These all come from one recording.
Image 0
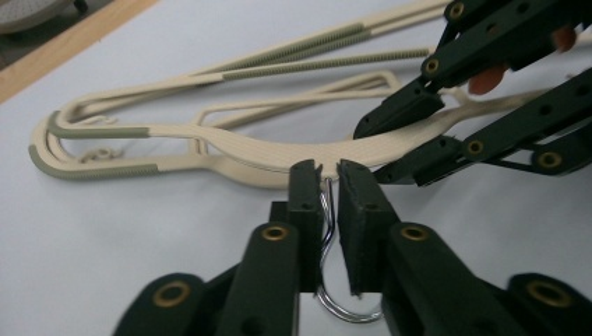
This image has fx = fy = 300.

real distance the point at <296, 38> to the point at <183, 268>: 196 millimeters
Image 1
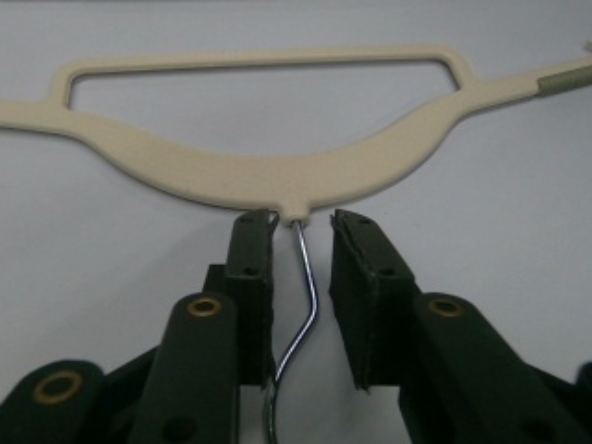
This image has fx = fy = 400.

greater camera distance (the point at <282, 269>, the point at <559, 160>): The point at <559, 160>
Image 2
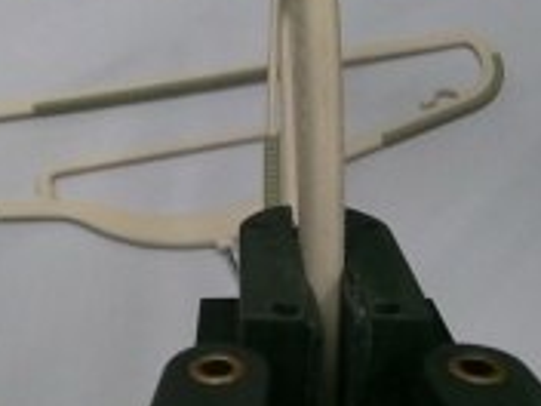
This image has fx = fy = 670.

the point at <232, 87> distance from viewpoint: 388 millimeters
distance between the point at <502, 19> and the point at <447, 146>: 143 millimeters
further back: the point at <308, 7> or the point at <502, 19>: The point at <502, 19>
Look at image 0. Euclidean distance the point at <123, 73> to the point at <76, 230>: 146 millimeters
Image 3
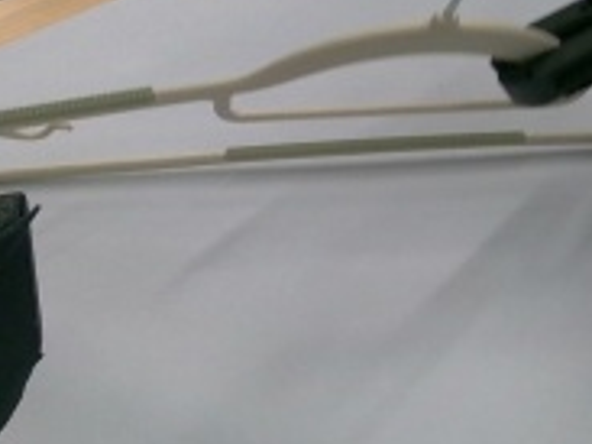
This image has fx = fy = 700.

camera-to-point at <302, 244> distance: 313 millimeters
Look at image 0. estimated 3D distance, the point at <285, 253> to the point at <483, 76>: 125 millimeters
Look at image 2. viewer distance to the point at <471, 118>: 381 millimeters
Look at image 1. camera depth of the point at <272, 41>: 160 millimeters
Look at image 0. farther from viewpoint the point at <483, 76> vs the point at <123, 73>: The point at <123, 73>
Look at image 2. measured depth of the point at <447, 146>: 364 millimeters
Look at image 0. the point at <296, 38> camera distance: 255 millimeters
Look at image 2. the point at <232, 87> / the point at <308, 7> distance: 305 millimeters
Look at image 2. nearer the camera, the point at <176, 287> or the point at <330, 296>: The point at <330, 296>
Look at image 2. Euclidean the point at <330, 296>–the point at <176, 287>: 205 millimeters
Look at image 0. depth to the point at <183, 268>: 183 millimeters
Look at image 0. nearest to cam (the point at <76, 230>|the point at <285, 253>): The point at <285, 253>
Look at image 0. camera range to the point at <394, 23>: 247 millimeters
